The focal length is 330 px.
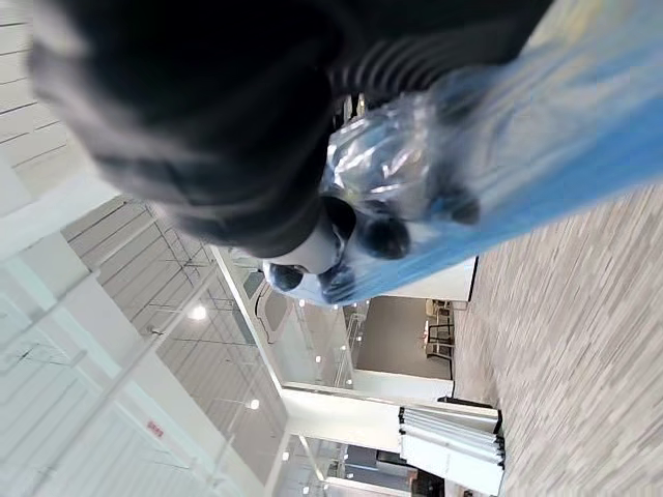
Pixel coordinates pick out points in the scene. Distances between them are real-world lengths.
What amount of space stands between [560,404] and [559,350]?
0.926 feet

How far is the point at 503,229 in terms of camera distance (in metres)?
0.086

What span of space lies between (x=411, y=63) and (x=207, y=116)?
4.1 centimetres

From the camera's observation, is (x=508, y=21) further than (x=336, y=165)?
No

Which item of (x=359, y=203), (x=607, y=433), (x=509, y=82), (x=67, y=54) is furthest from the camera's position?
(x=607, y=433)

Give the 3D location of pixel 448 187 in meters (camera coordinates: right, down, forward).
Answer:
(0.034, -0.020, 0.085)

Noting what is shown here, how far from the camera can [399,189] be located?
90 millimetres

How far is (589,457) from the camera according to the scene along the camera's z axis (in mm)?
1416

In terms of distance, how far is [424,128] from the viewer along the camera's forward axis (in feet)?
0.280

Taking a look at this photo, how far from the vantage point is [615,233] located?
1.365 meters

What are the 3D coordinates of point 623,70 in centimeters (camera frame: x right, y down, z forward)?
(7.9, -5.0, 8.3)

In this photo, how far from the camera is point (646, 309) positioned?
45.30 inches

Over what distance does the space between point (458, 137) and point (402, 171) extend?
0.016m

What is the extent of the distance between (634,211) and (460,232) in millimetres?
1687

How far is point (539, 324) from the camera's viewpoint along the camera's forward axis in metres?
2.088

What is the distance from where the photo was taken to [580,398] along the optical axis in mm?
1535
